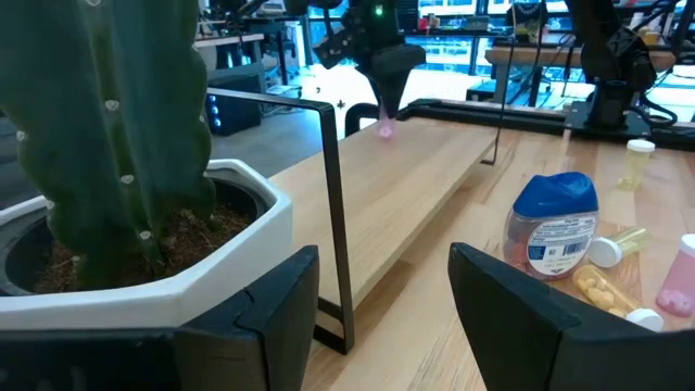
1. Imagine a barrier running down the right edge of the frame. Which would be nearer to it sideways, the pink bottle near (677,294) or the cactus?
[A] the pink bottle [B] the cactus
[A] the pink bottle
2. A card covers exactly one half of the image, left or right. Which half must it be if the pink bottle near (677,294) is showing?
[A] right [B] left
[B] left
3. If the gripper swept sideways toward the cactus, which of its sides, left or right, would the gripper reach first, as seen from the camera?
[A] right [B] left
[A] right
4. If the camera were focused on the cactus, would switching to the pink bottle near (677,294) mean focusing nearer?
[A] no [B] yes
[A] no
